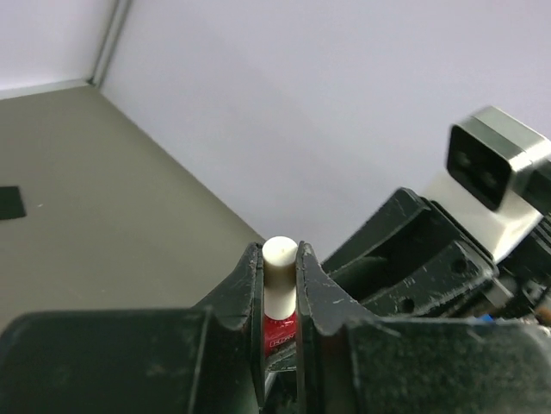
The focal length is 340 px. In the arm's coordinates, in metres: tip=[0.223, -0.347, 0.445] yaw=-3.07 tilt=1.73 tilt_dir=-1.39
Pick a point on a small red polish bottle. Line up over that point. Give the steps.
Small red polish bottle: at (280, 249)
Spot straight below the gripper: below the picture
Gap right in the picture ≈ -0.008 m
Gap up in the picture ≈ -0.013 m, after correcting for the viewing angle (in raw pixels, the point is above the landing spot)
Picture right, in the arm's axes = (cos(yaw), sin(yaw)) = (cos(-3.07), sin(-3.07)) = (-0.997, -0.072)
Picture up, in the arm's axes = (-sin(yaw), cos(yaw)) = (0.072, -0.997)
Move = gap right × picture right + gap up × picture up = -0.008 × (-0.997, -0.072) + (-0.013) × (0.072, -0.997) = (0.007, 0.014) m
Goal = tip + move = (0.223, -0.347) + (0.007, 0.014) = (0.230, -0.333) m
Distance to move = √(0.007² + 0.014²) = 0.016 m
Already lined up (within 0.02 m)? 0.016 < 0.02, so yes
